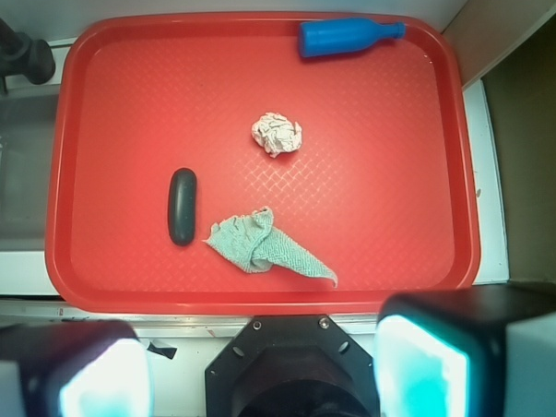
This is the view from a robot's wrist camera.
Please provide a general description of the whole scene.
A red rectangular tray with rounded corners holds a blue bottle-shaped object, a crumpled whitish ball, a dark rounded elongated object and a pale green cloth. The items are spread apart, with much of the tray left empty. Dark gripper parts with bright, pale cyan surfaces are visible along the bottom edge of the photo.
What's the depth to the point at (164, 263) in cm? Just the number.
28.1
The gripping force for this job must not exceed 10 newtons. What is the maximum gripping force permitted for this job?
10 newtons.
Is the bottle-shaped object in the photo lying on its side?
Yes, it is.
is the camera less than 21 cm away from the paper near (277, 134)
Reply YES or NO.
NO
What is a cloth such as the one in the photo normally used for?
It is normally used for wiping or drying surfaces.
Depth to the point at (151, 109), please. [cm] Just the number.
29.9
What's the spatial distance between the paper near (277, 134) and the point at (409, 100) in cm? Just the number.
14.6
